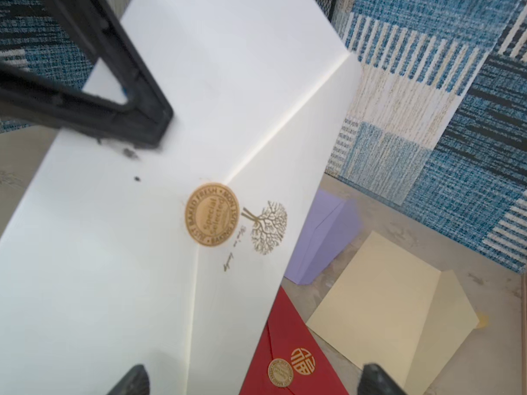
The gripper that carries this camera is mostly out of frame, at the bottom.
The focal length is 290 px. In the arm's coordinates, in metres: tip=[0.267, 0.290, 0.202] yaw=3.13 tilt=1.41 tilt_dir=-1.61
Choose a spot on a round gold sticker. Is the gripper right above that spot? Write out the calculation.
Round gold sticker: at (212, 221)
Going straight down, the gripper lands: below the image
Gap right in the image ~ -0.023 m
Gap up in the image ~ 0.059 m
Image right, in the arm's axes = (cos(yaw), sin(yaw)) = (cos(3.13), sin(3.13)) = (-1.000, 0.012)
Image up, in the arm's axes = (-sin(yaw), cos(yaw)) = (-0.012, -1.000)
Move = gap right * image right + gap up * image up = -0.023 * (-1.000, 0.012) + 0.059 * (-0.012, -1.000) = (0.022, -0.059) m
Goal = tip + move = (0.267, 0.290) + (0.022, -0.059) = (0.289, 0.231) m
Distance to move = sqrt(0.022**2 + (-0.059)**2) = 0.063 m
Lined up (within 0.02 m)? 0.063 >= 0.02, so no
